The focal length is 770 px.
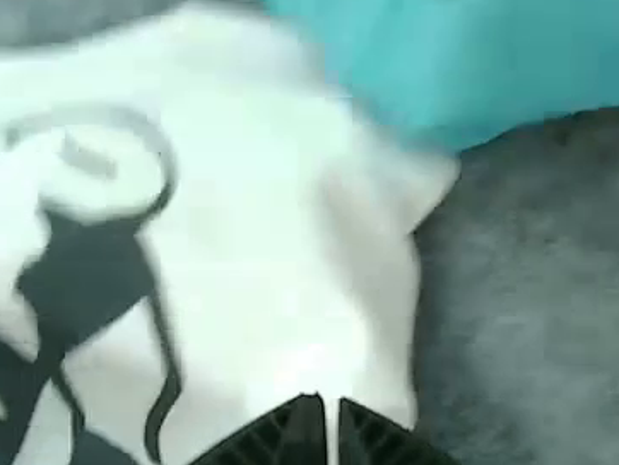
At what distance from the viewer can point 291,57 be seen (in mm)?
190

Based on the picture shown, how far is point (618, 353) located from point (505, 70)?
10.0cm

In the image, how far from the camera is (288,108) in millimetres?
183

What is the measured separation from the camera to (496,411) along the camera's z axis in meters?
0.21

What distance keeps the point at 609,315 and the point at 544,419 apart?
35mm

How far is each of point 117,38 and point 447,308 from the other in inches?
4.33

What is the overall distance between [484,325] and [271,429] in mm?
106

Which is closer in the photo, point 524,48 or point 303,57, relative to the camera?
point 524,48

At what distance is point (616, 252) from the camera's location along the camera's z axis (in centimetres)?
20.5

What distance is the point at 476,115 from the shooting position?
0.16m

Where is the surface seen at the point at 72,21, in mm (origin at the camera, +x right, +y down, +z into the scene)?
(-59, -52, 204)

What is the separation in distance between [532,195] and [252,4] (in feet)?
0.29

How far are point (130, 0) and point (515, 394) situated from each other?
146 mm

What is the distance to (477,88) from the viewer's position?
0.497 ft

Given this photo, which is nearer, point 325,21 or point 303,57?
point 325,21

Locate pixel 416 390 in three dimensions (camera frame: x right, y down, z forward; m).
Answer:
(0.030, 0.045, 0.216)

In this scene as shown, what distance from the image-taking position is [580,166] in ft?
0.66

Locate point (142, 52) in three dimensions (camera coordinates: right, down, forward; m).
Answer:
(-0.040, -0.043, 0.196)

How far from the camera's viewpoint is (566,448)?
215mm

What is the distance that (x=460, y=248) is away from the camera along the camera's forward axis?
20.8 centimetres
